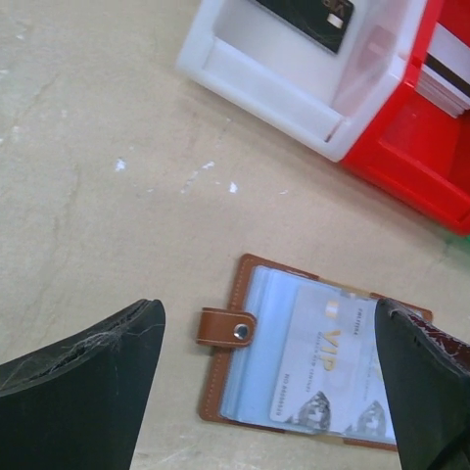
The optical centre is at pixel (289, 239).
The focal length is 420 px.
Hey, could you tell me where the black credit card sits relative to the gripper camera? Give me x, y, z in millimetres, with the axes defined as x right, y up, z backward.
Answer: (32, 167, -327)
